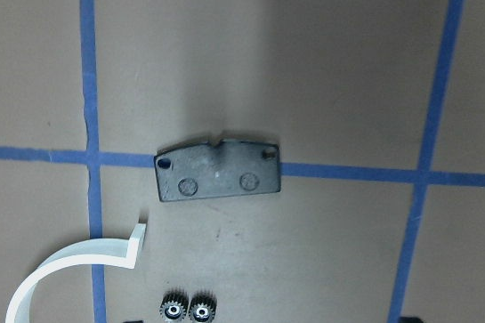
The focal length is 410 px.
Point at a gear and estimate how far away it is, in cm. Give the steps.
Pixel: (175, 302)
Edges: (173, 291), (173, 322)
Apparent span = 322 - 291 = 31 px
True span ~ 2.5 cm
Depth = focal length * true span / apparent span = 410 * 2.5 / 31 = 33.1 cm
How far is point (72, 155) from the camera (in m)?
0.302
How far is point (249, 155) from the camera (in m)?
0.289
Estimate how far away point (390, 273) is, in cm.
32.4
